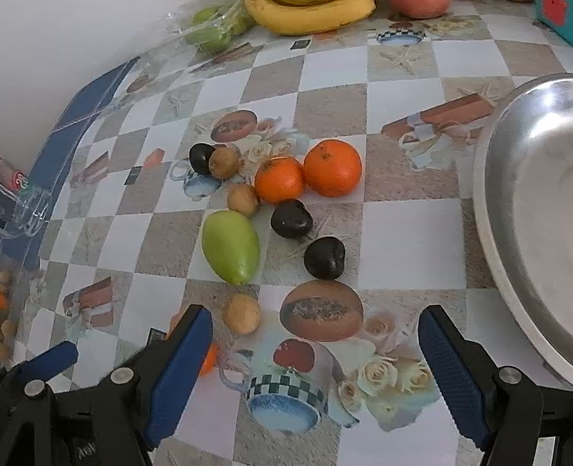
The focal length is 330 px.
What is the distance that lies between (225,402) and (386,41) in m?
0.35

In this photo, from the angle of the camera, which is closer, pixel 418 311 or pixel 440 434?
pixel 440 434

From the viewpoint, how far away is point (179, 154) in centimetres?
32.4

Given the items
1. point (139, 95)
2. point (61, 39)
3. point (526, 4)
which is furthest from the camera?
point (61, 39)

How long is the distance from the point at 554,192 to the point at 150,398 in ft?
0.79

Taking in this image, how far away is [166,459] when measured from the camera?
0.19 m

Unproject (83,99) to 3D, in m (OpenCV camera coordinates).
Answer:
(-0.458, -0.289, 0.584)

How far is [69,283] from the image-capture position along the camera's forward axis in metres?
0.31

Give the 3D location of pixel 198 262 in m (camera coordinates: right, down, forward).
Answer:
(-0.069, 0.023, 0.250)

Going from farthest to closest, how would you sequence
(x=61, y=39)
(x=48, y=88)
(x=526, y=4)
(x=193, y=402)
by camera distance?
(x=48, y=88) > (x=61, y=39) > (x=526, y=4) > (x=193, y=402)

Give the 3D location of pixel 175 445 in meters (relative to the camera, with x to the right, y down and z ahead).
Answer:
(-0.083, 0.152, 0.189)

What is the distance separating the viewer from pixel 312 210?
9.10 inches

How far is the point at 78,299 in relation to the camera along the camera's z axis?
0.967 feet

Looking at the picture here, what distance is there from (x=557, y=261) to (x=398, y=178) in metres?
0.12

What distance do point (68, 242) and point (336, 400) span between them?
1.193 feet

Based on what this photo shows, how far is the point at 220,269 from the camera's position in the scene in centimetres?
20.7

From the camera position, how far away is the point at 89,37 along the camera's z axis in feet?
1.70

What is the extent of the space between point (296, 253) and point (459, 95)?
183 mm

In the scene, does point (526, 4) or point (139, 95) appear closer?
point (526, 4)

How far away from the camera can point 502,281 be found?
0.13 metres

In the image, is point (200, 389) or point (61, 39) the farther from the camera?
point (61, 39)

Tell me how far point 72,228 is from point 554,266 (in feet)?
1.58

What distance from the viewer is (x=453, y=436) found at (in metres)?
0.13
